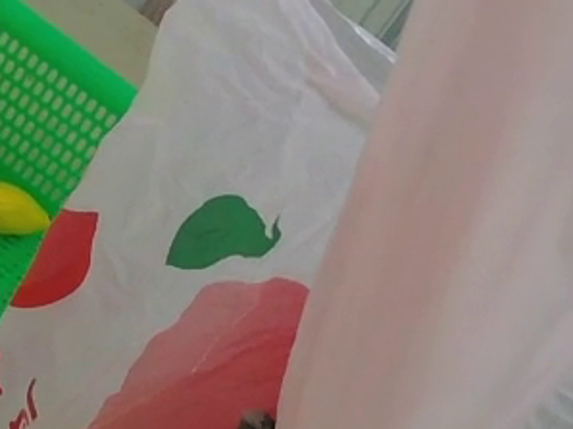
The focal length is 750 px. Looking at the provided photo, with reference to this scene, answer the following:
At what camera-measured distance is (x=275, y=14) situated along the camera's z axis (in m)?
0.14

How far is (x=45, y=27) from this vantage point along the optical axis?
436mm

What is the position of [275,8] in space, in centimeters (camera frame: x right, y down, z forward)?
(-0.2, -3.9, 14.2)

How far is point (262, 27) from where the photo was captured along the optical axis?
5.54 inches

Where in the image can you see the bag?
(527, 154)

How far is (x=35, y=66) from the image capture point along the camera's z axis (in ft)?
1.43

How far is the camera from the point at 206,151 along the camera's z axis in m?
0.14

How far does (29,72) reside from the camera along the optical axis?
1.438 ft

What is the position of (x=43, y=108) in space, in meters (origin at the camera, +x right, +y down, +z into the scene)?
(-0.146, -0.063, 0.444)

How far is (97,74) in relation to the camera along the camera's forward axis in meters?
0.43

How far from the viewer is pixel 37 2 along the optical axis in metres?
0.66
